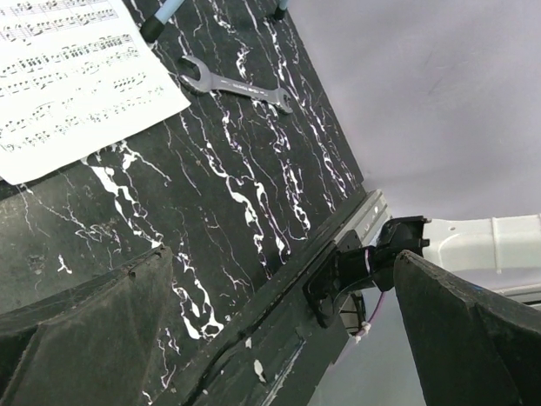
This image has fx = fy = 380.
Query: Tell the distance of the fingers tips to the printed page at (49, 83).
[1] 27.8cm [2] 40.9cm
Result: [1]
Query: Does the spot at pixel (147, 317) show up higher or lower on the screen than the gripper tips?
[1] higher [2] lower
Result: [2]
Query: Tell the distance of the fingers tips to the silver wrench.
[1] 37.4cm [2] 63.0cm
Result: [1]
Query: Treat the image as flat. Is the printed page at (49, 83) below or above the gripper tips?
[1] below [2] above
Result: [2]
